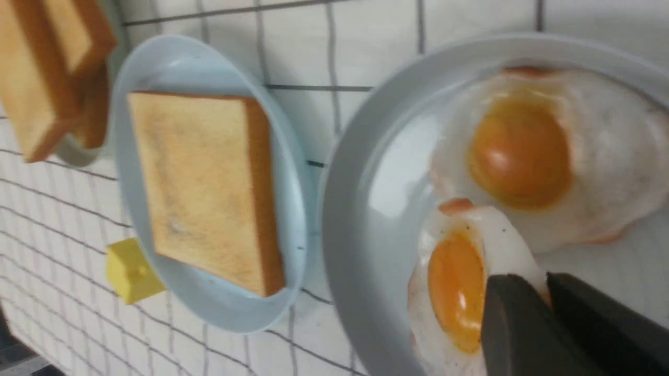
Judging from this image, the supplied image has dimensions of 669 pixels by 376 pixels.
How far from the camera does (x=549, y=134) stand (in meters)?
0.166

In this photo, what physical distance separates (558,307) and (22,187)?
63.0 centimetres

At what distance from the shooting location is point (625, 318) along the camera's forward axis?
3.41 inches

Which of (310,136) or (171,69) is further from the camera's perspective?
(171,69)

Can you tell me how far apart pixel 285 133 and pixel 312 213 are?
44 mm

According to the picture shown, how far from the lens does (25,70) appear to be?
0.323 m

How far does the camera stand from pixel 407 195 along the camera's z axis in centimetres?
21.8

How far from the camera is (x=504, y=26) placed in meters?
0.176

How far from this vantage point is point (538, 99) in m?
0.168

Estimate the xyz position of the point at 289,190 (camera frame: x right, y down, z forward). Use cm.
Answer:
(-3.1, -0.3, 26.9)

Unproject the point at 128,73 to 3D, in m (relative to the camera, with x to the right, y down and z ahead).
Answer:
(-0.141, -0.081, 0.311)

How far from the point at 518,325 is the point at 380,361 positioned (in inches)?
6.62

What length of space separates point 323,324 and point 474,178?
0.140 m

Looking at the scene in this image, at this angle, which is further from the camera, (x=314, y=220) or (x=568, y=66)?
(x=314, y=220)

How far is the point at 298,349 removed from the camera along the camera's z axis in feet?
0.992

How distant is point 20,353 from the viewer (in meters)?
2.107

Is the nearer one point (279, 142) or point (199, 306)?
point (279, 142)

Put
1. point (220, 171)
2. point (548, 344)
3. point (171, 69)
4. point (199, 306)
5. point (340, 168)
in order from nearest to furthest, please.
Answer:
1. point (548, 344)
2. point (340, 168)
3. point (220, 171)
4. point (171, 69)
5. point (199, 306)

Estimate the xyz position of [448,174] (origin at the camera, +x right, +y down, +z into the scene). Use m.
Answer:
(0.043, -0.009, 0.196)

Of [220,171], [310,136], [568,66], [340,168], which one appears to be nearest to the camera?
[568,66]

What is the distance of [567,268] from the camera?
7.12 inches

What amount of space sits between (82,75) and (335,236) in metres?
0.211

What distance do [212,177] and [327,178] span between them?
0.092m
